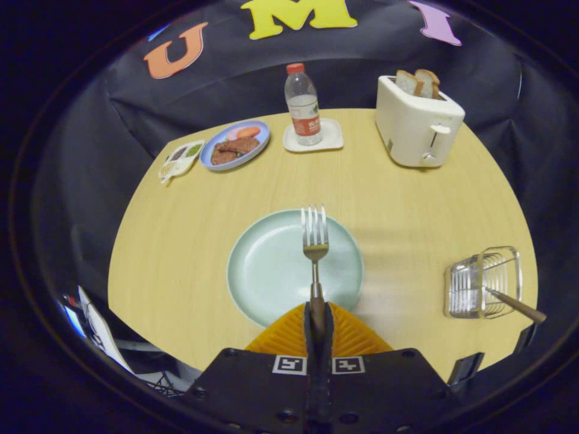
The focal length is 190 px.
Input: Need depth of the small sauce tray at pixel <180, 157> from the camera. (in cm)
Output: 51.7
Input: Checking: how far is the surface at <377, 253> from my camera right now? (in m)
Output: 0.267
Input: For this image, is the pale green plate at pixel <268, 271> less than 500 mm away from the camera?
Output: Yes
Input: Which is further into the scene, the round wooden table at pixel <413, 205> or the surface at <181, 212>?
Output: surface at <181, 212>
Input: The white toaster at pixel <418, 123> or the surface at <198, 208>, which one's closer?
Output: white toaster at pixel <418, 123>
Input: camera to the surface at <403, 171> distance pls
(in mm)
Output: 338
